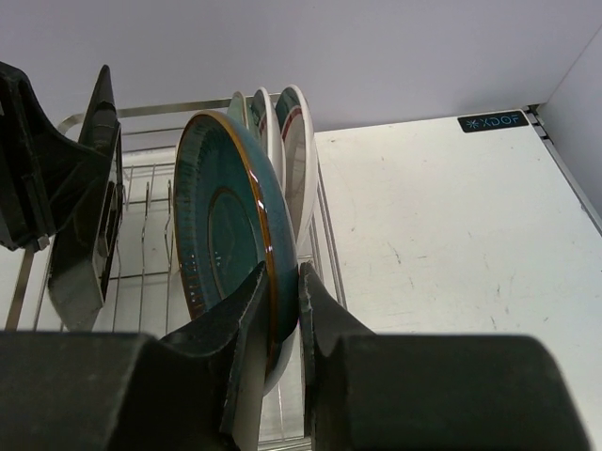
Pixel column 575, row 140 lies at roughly 56.4 cm from the camera.
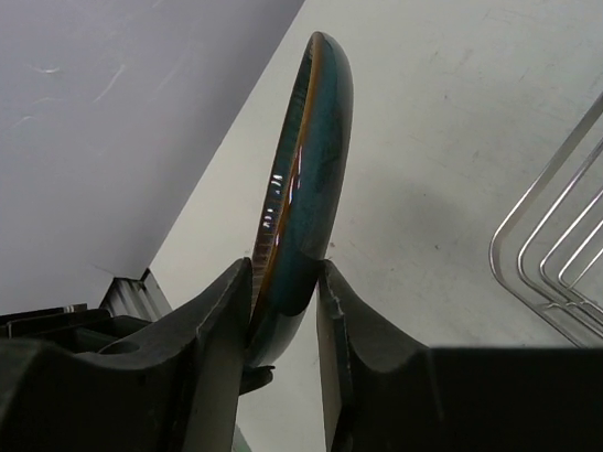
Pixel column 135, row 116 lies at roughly 55.2 cm from the camera.
